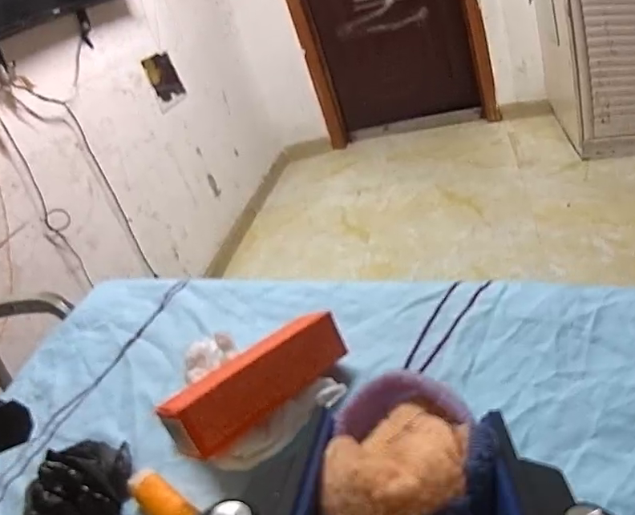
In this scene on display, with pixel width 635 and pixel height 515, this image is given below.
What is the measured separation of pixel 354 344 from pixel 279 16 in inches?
97.15

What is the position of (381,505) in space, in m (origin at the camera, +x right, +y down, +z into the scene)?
(0.011, 0.048, 0.086)

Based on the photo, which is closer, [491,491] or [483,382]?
[491,491]

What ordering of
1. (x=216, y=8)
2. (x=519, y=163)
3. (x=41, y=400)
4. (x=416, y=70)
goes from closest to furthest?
(x=41, y=400) < (x=519, y=163) < (x=216, y=8) < (x=416, y=70)

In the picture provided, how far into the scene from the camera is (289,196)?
238.4 cm

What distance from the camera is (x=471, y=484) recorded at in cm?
8.9

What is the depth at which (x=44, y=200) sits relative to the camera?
45.91 inches

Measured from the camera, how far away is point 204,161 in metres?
1.994

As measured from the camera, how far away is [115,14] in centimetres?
148.6

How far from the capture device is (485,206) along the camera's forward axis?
1.747 m

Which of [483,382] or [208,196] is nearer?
[483,382]

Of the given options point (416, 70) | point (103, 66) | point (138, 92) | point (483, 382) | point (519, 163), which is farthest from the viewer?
point (416, 70)

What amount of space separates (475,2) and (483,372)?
2.373m

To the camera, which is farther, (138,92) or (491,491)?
(138,92)

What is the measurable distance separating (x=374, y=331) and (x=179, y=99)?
6.058 feet

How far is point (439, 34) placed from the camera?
7.527ft

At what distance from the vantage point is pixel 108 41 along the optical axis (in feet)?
4.769

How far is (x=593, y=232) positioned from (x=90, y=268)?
1543mm

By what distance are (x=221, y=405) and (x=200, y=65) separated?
2.108 metres

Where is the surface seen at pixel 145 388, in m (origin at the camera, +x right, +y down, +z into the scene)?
(-0.108, 0.077, 0.285)

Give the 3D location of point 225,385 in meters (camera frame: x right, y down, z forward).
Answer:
(-0.039, 0.051, 0.196)

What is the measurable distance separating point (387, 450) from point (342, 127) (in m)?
2.643

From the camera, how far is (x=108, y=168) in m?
1.428
